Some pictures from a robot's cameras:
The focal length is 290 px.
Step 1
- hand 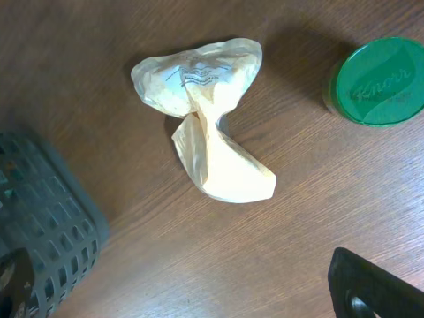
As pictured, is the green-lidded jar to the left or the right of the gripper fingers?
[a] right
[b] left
a
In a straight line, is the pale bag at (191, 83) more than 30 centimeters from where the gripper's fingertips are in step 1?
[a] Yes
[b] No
b
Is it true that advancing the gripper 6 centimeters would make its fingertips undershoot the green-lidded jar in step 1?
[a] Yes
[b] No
a
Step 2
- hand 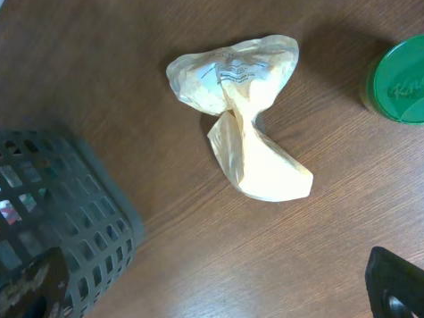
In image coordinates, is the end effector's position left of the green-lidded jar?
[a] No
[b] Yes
b
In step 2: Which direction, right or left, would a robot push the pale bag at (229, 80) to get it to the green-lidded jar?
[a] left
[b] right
b
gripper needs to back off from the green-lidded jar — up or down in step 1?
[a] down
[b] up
a
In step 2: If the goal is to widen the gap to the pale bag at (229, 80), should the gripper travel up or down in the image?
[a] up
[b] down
b
